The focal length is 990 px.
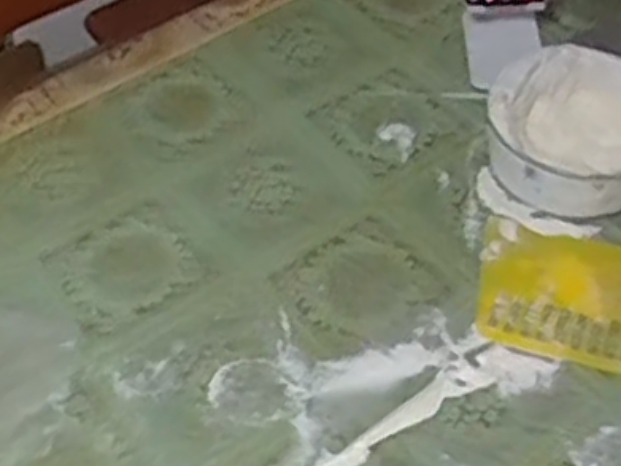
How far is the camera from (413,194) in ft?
2.571

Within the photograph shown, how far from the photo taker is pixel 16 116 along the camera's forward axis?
2.883 ft

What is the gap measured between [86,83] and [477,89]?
343 millimetres

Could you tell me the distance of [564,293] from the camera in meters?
0.705

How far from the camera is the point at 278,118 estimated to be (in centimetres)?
85.1

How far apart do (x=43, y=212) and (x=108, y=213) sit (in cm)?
5.2

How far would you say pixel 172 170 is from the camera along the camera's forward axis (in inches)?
32.17

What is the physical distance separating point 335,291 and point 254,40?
0.971 ft

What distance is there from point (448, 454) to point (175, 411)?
0.608 feet

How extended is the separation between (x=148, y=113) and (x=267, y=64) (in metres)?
0.115

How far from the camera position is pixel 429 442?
0.636m

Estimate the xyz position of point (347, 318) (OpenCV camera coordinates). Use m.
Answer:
(0.027, 0.062, 0.711)

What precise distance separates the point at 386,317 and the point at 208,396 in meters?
0.139

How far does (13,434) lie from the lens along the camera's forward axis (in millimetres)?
658

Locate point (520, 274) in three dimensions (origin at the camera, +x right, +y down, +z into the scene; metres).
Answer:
(0.155, 0.031, 0.720)

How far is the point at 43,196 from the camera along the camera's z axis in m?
0.810

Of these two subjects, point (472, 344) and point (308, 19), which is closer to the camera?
point (472, 344)

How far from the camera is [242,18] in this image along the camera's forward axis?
94.5 centimetres

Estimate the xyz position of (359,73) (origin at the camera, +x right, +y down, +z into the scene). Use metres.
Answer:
(0.044, -0.138, 0.885)
